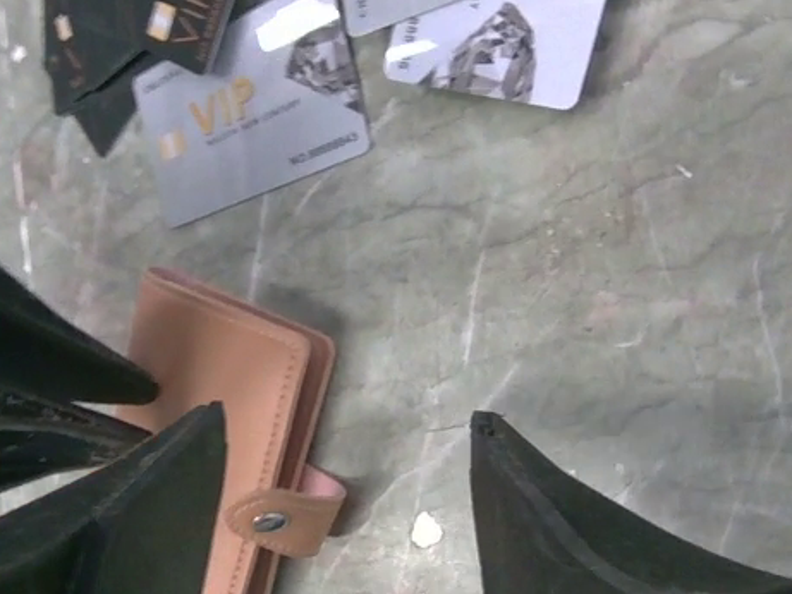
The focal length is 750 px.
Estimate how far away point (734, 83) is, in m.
0.163
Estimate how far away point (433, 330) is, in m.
0.207
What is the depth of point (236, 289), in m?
0.244
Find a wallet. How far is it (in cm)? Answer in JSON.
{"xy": [224, 354], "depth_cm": 22.9}
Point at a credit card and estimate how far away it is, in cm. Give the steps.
Location: (249, 126)
Opposite edges: (225, 40), (281, 184)
Size in the image = sqrt((281 - 225)^2 + (184 - 40)^2) = 155 px
Physical size ≈ 5.0 cm
Depth = focal length * physical size / size in the image = 750 * 5.0 / 155 = 24.2 cm
